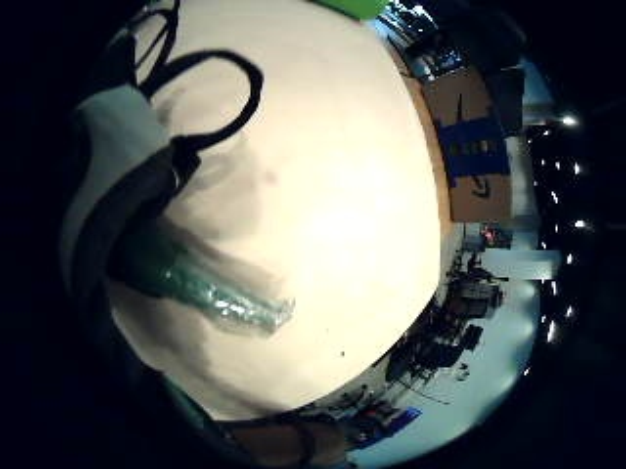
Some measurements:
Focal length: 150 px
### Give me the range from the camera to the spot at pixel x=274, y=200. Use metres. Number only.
0.064

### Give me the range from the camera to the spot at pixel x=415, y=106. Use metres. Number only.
0.234

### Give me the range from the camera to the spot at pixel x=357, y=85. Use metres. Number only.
0.092

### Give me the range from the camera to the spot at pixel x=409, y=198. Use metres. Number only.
0.136

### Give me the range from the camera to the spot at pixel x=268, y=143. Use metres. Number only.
0.061

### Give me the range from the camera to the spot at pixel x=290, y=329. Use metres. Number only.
0.072

